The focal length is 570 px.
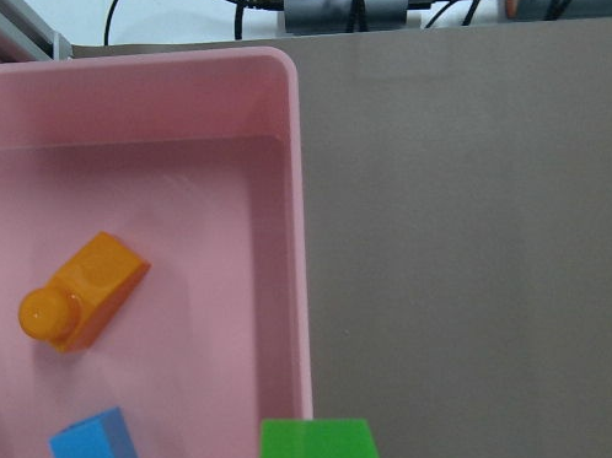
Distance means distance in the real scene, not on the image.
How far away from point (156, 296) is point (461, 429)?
0.19m

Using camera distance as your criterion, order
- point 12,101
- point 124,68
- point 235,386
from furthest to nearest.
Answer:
point 235,386, point 12,101, point 124,68

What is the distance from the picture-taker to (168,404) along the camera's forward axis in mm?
328

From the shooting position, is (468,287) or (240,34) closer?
(468,287)

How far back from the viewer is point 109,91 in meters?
0.28

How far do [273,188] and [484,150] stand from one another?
0.13 m

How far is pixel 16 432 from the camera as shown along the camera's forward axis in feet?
1.08

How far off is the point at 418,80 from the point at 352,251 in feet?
0.37

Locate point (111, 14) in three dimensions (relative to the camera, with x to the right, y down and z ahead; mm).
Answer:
(-154, -170, 444)

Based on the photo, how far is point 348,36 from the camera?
35.6 cm

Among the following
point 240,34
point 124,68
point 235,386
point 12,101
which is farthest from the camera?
point 240,34

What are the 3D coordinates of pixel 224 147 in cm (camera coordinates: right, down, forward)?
(-5.0, -5.0, 34.7)

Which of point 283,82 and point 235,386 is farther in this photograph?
point 235,386

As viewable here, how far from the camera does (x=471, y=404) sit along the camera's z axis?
32.8 centimetres

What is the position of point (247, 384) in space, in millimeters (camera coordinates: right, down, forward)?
(-34, 91, 329)

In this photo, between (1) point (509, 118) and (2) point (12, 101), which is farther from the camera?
(1) point (509, 118)

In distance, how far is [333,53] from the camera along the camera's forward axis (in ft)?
1.16

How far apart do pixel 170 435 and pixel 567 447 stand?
0.23 metres

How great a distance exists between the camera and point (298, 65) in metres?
0.35

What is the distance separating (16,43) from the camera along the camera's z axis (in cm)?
28.8

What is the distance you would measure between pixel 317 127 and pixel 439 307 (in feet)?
0.42

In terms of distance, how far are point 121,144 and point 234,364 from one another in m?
0.15

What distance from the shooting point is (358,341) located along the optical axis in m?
0.33
